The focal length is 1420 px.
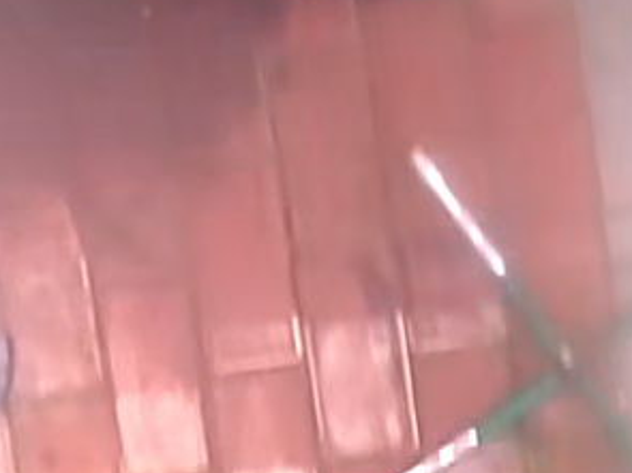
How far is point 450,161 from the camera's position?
1.351 meters

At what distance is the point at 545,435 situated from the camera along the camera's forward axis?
131.8cm

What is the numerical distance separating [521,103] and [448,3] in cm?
12.4

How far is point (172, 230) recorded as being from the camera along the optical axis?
1.401m

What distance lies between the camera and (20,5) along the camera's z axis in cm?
146.3

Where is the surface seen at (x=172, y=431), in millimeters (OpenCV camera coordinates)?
(-139, 189, 1379)

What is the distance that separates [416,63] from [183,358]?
363mm

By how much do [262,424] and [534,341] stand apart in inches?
10.74

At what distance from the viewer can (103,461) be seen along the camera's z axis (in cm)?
138.7

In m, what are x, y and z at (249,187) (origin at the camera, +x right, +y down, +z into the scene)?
(-0.063, -0.047, 1.386)

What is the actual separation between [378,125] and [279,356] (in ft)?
0.792

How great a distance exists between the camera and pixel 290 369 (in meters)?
1.358

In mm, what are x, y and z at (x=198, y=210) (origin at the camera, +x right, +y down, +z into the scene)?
(-113, -24, 1395)

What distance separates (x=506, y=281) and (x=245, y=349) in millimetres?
259

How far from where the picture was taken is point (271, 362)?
136.3 centimetres

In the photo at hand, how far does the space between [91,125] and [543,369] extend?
0.507m

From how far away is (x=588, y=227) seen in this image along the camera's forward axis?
52.56 inches

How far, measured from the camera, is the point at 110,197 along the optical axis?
142.1cm
